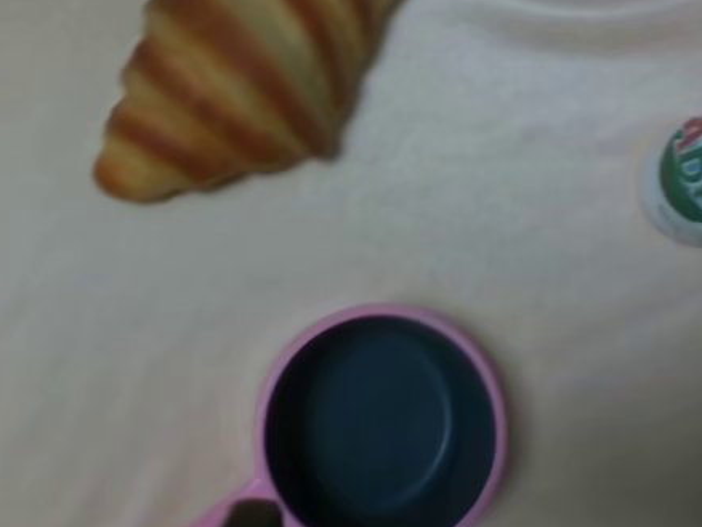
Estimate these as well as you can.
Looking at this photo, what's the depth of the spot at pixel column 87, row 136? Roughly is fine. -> 37 centimeters
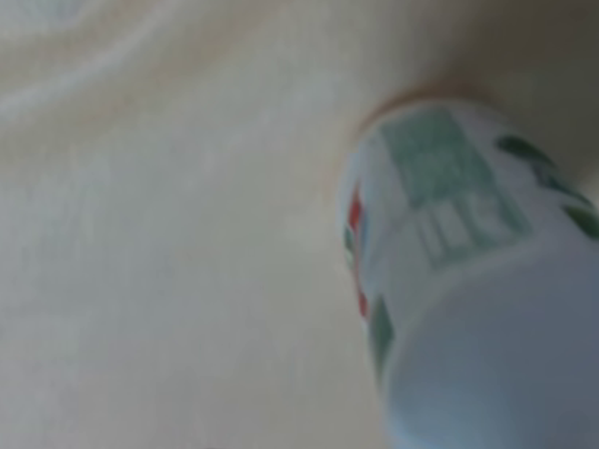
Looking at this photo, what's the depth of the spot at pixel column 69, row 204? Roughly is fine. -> 21 centimeters
